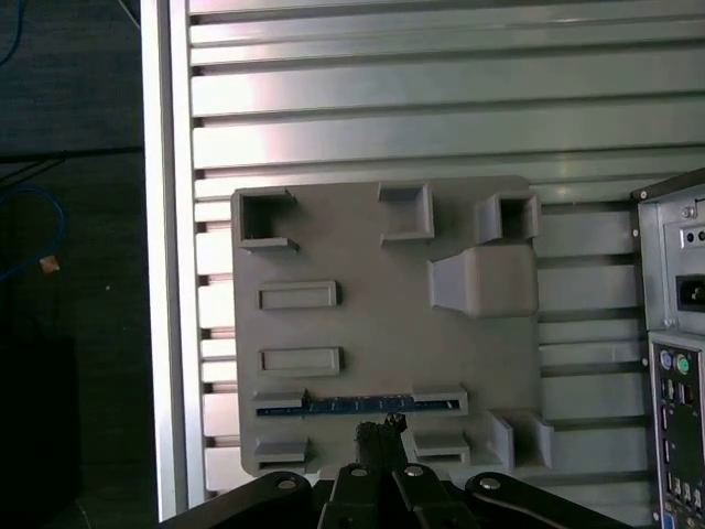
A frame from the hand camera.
- Depth to the grey tray at pixel <375, 320>, please. Reply in plain English.
- The grey tray at pixel <375, 320> sits about 31.4 cm away.
- Depth to the spot at <494, 443>, please. Reply in plain English.
- The spot at <494, 443> sits about 29.9 cm away.
- Depth to the spot at <248, 227>, please. Reply in plain English.
- The spot at <248, 227> sits about 28.9 cm away.
- Depth to the spot at <264, 172>, please. Reply in plain English.
- The spot at <264, 172> sits about 32.7 cm away.
- Depth to the spot at <243, 490>, please. Reply in plain English.
- The spot at <243, 490> sits about 10.1 cm away.
- Depth to the spot at <61, 302>, please. Reply in plain English.
- The spot at <61, 302> sits about 116.5 cm away.
